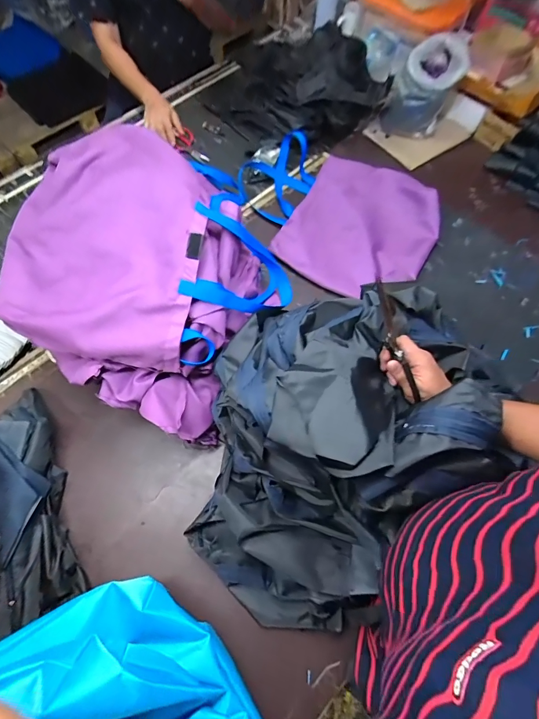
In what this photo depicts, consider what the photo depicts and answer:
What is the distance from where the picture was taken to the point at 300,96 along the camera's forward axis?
106.0cm

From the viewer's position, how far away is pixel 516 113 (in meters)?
1.147

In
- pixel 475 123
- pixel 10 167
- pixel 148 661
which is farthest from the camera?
pixel 10 167

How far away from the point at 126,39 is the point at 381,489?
5.493ft

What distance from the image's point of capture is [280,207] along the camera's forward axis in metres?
1.008

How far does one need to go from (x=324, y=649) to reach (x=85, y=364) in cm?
67.1

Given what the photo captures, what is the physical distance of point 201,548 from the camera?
0.639 m

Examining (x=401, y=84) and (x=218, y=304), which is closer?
(x=218, y=304)

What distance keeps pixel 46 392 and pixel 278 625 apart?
0.678 m

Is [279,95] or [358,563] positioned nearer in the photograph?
[358,563]

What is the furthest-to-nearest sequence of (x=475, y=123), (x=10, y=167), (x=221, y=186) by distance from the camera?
1. (x=10, y=167)
2. (x=475, y=123)
3. (x=221, y=186)

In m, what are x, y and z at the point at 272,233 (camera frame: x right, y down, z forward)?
(0.009, -0.363, 1.007)

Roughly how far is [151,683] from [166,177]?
77.3cm

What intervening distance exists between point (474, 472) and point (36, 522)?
29.30 inches

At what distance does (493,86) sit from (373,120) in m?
0.378

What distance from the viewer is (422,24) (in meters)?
1.099

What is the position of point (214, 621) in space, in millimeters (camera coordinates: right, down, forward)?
(-100, 474, 631)

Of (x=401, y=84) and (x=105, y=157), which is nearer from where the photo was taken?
(x=105, y=157)

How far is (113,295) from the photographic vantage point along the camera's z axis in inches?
24.72

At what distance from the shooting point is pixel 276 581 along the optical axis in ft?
2.057

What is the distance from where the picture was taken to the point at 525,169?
1.033 meters

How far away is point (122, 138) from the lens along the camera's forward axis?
691 mm

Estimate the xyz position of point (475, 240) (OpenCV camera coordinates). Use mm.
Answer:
(579, -333, 979)
